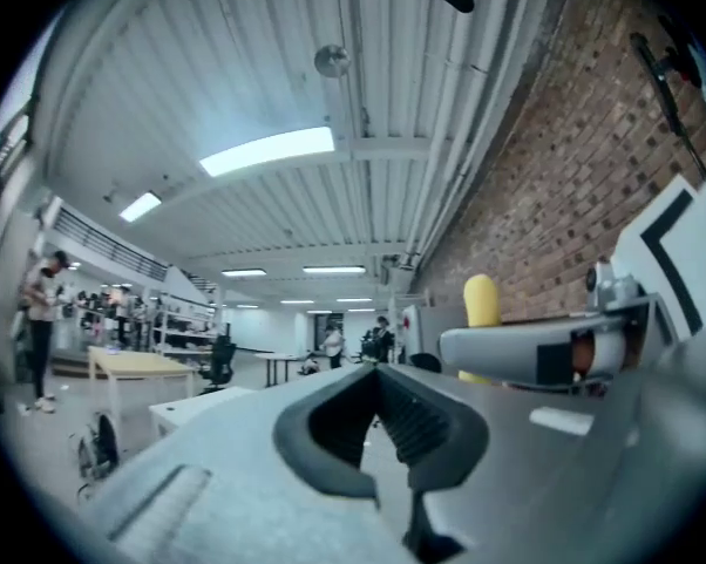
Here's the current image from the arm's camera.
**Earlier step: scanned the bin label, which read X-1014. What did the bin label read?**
X-1014

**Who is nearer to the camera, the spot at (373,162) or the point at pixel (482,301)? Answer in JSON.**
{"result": "point at pixel (482,301)"}

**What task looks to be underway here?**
No clear task is visible; the gripper isn't holding anything obvious.

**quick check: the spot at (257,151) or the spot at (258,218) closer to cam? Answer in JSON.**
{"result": "spot at (257,151)"}

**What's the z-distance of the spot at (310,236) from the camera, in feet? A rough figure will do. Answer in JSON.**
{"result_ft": 9}

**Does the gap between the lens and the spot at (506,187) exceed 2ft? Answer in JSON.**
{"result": true}

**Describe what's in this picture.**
A fisheye wrist view of a large indoor workspace with a gripper in the foreground, a brick wall on the right, tables, and several people in the background.

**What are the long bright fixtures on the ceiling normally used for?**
Lighting the room

